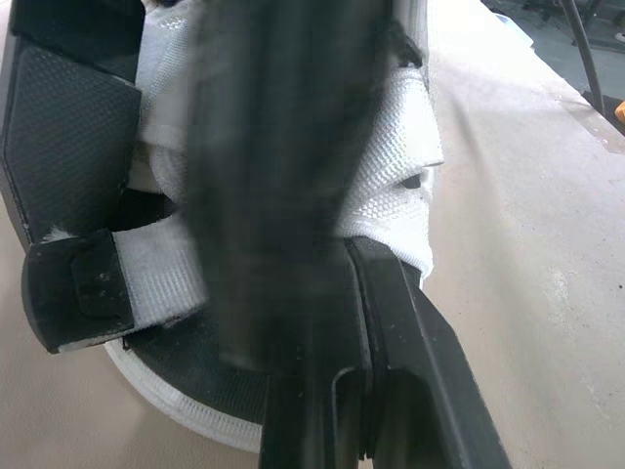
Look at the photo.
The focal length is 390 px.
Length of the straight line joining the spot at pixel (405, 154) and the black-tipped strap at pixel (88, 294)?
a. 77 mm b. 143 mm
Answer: a
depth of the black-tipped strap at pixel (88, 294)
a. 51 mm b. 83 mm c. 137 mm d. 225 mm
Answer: b
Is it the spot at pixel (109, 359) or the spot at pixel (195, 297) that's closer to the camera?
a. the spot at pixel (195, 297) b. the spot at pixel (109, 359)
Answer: a
